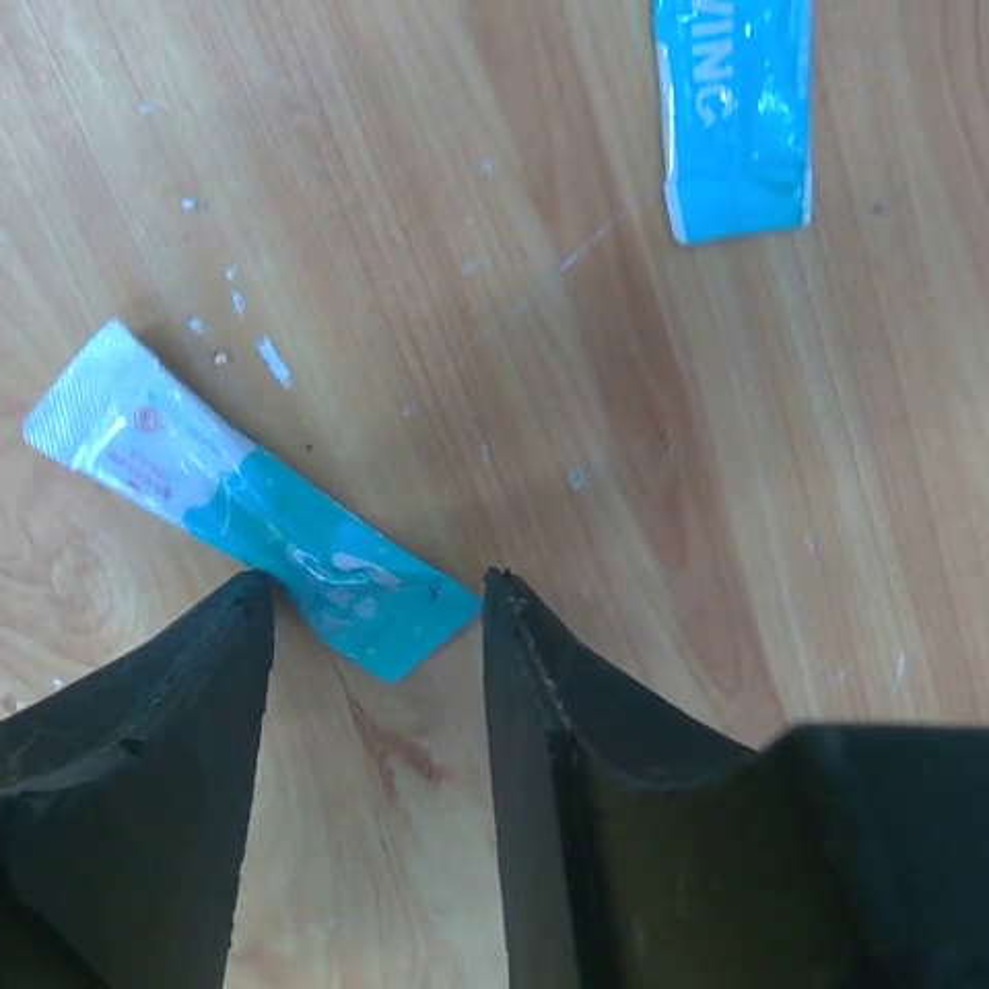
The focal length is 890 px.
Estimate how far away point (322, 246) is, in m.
0.14
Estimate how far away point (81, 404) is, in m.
0.14
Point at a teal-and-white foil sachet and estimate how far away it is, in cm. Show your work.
Position in the image: (221, 503)
Edge pixels: (62, 373), (430, 655)
Size in pixels = √((430 − 62)² + (655 − 373)²) = 464 px
Physical size ≈ 7.7 cm
Depth = focal length × physical size / size in pixels = 890 × 7.7 / 464 = 14.8 cm
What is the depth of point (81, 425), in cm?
13.9
